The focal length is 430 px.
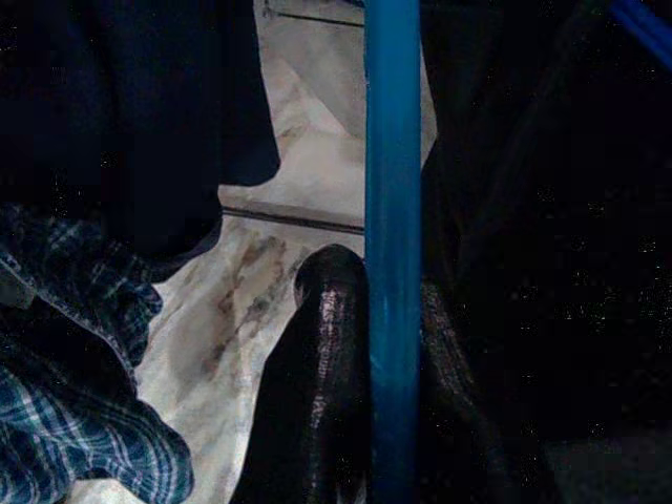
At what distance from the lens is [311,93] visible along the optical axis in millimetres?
990

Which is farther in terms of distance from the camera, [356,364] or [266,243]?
[266,243]

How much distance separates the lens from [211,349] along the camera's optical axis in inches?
29.51

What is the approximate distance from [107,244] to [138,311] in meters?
0.045

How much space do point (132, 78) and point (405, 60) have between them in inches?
7.36

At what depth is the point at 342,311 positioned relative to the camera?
0.069 metres

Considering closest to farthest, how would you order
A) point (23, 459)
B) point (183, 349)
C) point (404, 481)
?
1. point (404, 481)
2. point (23, 459)
3. point (183, 349)

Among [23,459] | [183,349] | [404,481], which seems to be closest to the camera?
[404,481]

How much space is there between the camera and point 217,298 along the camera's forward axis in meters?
0.789

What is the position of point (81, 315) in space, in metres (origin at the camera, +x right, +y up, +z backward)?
(-0.121, -0.032, -0.200)

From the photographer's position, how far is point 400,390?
0.061 metres

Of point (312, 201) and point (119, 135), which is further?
point (312, 201)

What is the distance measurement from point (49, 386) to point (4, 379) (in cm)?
1.8

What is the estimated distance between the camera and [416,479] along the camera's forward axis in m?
0.062

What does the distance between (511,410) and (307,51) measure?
1.120 m

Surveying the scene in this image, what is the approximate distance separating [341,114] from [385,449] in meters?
0.964

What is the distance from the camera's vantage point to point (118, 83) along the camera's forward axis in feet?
0.668

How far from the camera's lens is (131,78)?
0.677ft

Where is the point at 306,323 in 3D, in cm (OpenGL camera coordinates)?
(-0.5, -1.2, -6.7)

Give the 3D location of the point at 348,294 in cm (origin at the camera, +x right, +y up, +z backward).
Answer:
(0.2, -0.8, -7.2)

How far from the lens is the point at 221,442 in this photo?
26.93 inches
